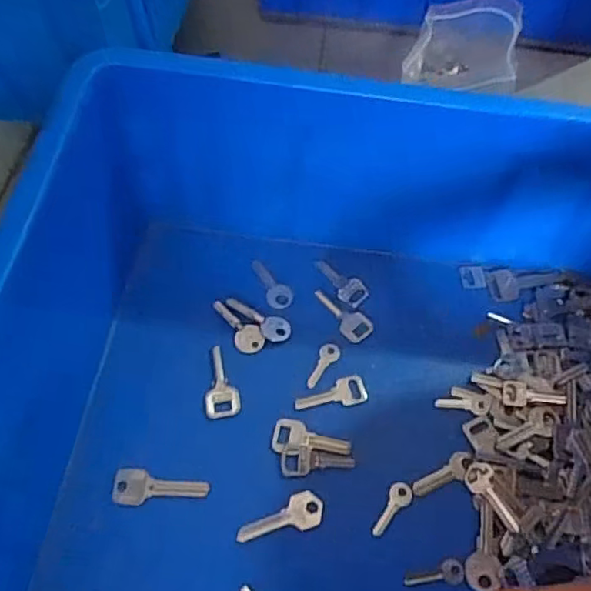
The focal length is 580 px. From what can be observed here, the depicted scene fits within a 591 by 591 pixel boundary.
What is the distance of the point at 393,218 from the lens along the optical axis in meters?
0.445

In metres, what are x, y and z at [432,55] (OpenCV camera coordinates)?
(0.130, -0.228, 0.551)

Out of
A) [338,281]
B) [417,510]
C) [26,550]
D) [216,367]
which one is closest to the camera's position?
[26,550]

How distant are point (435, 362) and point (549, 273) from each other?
12.8 centimetres

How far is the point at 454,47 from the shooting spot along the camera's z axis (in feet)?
1.768

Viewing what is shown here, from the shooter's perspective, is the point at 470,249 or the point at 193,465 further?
the point at 470,249

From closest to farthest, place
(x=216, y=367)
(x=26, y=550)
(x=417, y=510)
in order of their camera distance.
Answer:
(x=26, y=550)
(x=417, y=510)
(x=216, y=367)

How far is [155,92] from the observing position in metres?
0.365

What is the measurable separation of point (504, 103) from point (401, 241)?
0.140 metres

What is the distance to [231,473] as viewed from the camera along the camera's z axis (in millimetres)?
384

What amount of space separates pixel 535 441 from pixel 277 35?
1.703 ft

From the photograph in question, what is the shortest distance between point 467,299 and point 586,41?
36.0 centimetres

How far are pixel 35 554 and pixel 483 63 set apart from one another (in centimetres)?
55.5

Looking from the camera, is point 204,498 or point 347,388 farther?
point 347,388

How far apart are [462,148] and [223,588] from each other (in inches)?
12.33

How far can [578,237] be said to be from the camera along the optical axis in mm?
436

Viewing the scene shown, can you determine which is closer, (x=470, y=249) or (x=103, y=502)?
(x=103, y=502)

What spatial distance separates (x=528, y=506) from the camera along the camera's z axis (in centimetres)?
37.5

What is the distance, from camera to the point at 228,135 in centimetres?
39.3

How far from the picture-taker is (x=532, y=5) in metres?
0.600

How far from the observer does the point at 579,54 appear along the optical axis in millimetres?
628

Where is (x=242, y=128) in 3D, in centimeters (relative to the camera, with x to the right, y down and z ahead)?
(-3.5, -11.1, 38.6)

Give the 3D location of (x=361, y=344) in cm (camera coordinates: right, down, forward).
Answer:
(4.9, 3.7, 43.6)
